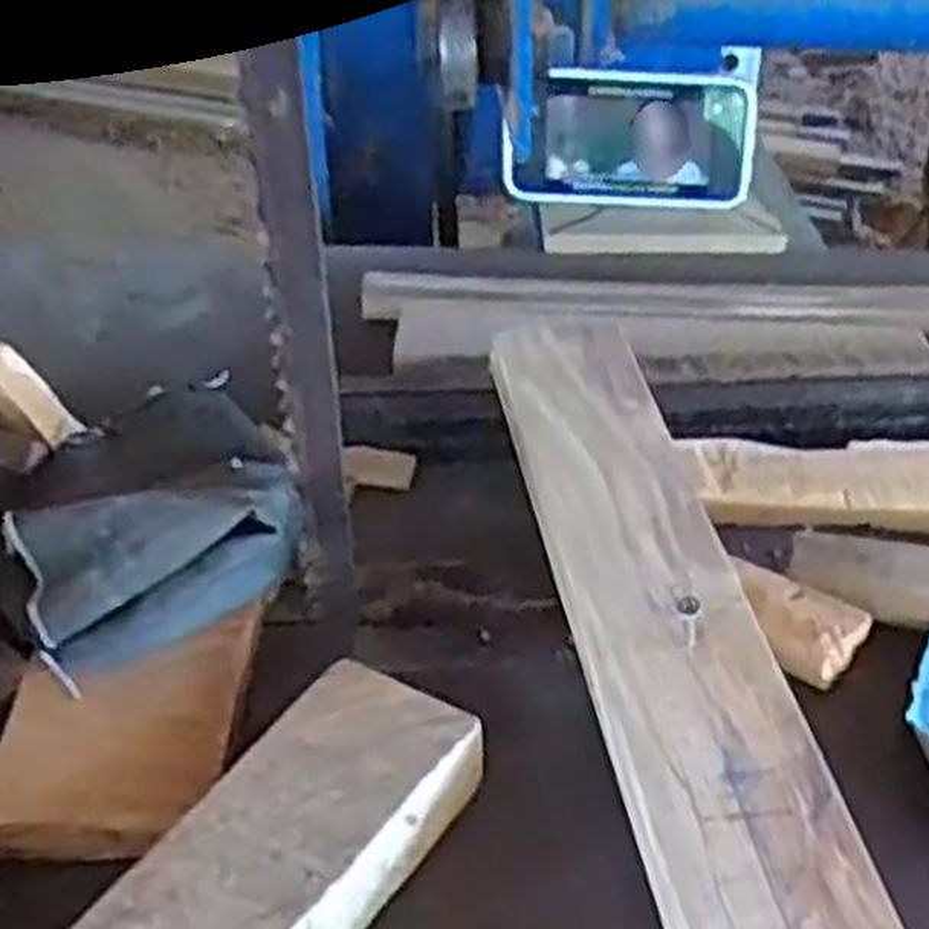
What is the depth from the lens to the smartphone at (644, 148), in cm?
74.0
